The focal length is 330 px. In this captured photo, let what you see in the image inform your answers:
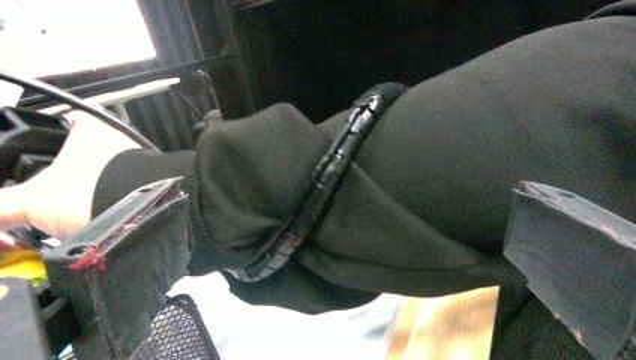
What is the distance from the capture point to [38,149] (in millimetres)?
189

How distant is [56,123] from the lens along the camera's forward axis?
20.6 centimetres

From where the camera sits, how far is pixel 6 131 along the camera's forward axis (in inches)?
6.95

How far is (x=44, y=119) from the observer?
0.657 ft

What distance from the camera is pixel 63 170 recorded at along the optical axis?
18.0 centimetres

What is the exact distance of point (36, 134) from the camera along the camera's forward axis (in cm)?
18.6

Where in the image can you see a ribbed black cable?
(330,171)

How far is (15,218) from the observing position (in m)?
0.179

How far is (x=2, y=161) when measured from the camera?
17.8 centimetres
